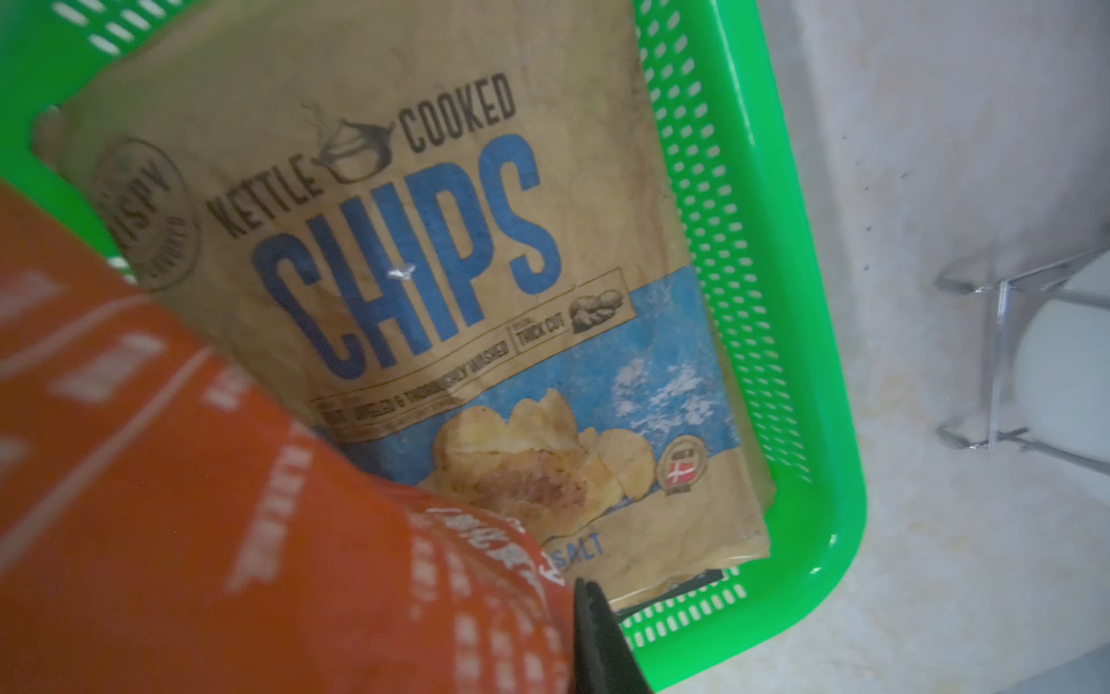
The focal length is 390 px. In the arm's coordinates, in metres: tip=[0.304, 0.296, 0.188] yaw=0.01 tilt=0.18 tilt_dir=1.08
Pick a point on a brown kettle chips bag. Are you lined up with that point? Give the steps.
Brown kettle chips bag: at (420, 240)
Going straight down, the gripper lands at: (534, 430)
Offset right in the picture ≈ -0.041 m
Offset up in the picture ≈ 0.075 m
Picture right, in the arm's axes = (cos(yaw), sin(yaw)) = (cos(0.01), sin(0.01)) = (1.000, 0.010)
Picture up, in the arm's axes = (-sin(yaw), cos(yaw)) = (-0.010, 1.000)
Move = offset right * picture right + offset up * picture up = -0.041 * (1.000, 0.010) + 0.075 * (-0.010, 1.000) = (-0.042, 0.075) m
New position = tip + move = (0.304, 0.296) + (-0.042, 0.075) = (0.262, 0.371) m
Length of the move = sqrt((-0.042)^2 + 0.075^2) = 0.086 m
Lined up (within 0.02 m)? 0.086 >= 0.02, so no
